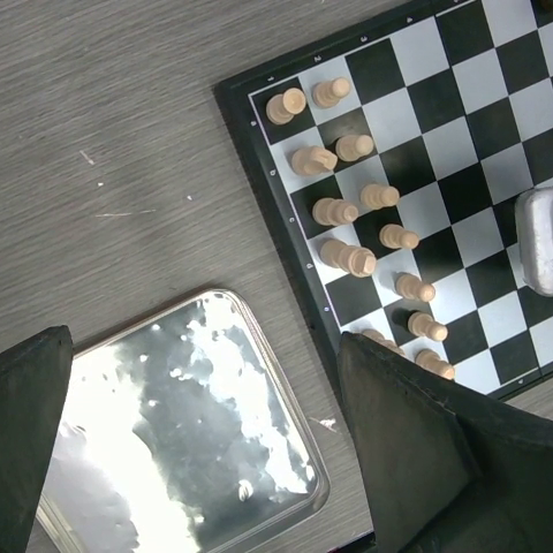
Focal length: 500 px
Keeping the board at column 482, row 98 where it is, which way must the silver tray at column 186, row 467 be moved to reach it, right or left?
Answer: right
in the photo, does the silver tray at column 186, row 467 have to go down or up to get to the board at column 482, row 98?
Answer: up
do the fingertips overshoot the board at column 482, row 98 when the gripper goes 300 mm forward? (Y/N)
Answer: Y
